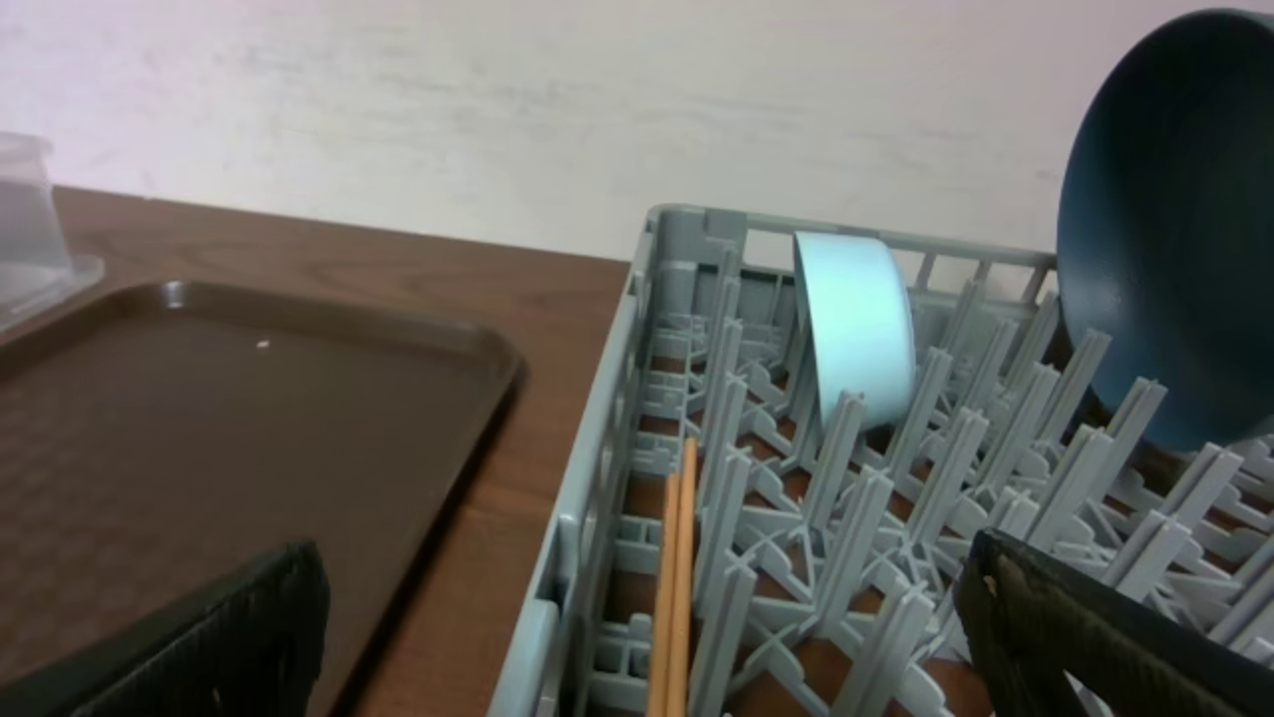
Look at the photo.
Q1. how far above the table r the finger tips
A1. 16.9cm

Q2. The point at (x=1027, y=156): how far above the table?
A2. 14.4cm

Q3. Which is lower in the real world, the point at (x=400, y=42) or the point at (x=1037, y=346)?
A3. the point at (x=1037, y=346)

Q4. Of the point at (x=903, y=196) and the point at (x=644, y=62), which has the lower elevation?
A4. the point at (x=903, y=196)

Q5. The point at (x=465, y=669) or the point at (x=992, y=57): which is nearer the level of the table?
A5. the point at (x=465, y=669)

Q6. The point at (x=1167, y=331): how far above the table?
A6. 10.4cm

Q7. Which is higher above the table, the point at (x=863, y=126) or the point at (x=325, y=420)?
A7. the point at (x=863, y=126)

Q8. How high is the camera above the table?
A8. 24.8cm

